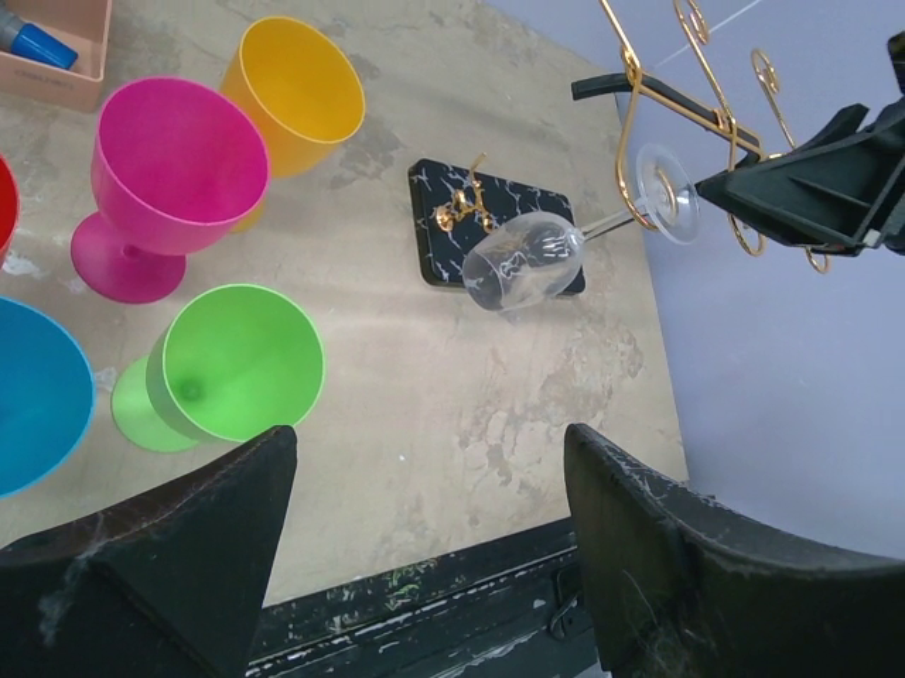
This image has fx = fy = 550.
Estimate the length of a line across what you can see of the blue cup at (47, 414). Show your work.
Physical size ~ 6.6 cm
Endpoints: (47, 317), (47, 475)
Apparent size = 475 - 317 = 158 px
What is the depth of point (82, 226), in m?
0.39
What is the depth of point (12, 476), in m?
0.23
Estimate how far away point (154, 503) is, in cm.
8.9
